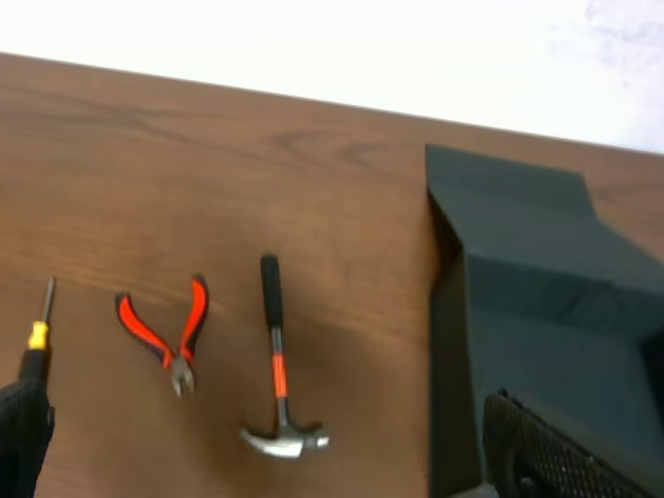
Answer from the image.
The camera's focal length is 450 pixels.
Sweeping the pliers at pixel (176, 361) closer to the screwdriver at pixel (38, 354): fingers go on which side of the pliers at pixel (176, 361), left or right, in the camera view?

Right.

In OpenGL-style texture coordinates with v = 0 at the bottom of the image, which has the greater v, the screwdriver at pixel (38, 354) or the hammer at pixel (292, 437)?

The screwdriver.

If this photo were cropped to just its right half, would most of the pliers at pixel (176, 361) survive the crop?

No.

Which way, rightward or leftward in the camera's view, must the hammer at pixel (292, 437) be slid to knock into the screwdriver at pixel (38, 354)?

Leftward.

If a gradient fades the image to black at its top edge, which of the pliers at pixel (176, 361) or the hammer at pixel (292, 437) would be dimmed more?

The pliers.

